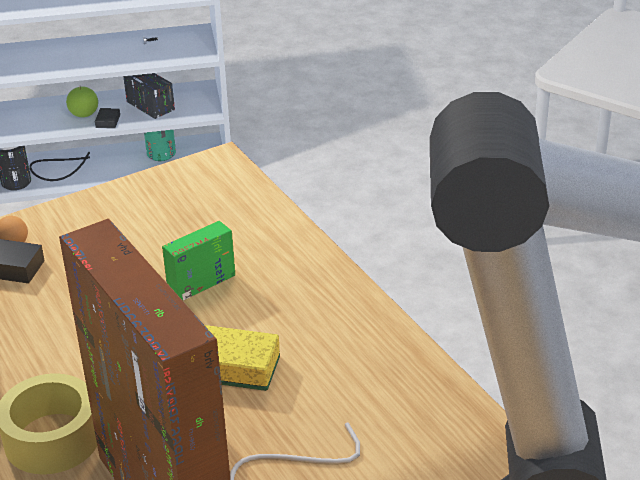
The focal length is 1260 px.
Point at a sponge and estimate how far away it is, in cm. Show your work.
Position in the image: (246, 357)
Endpoints: (236, 386), (243, 330)
Apparent span = √((243 - 236)² + (386 - 330)²) = 56 px
Physical span ≈ 6.7 cm
Distance = focal length × physical span / apparent span = 1260 × 6.7 / 56 = 150.8 cm
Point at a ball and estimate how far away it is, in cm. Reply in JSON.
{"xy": [13, 229], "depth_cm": 162.5}
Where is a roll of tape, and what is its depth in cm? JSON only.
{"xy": [40, 404], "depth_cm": 138.9}
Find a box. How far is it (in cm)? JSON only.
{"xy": [199, 260], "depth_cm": 154.1}
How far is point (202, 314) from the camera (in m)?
1.535
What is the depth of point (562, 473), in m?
1.136
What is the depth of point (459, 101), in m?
1.017
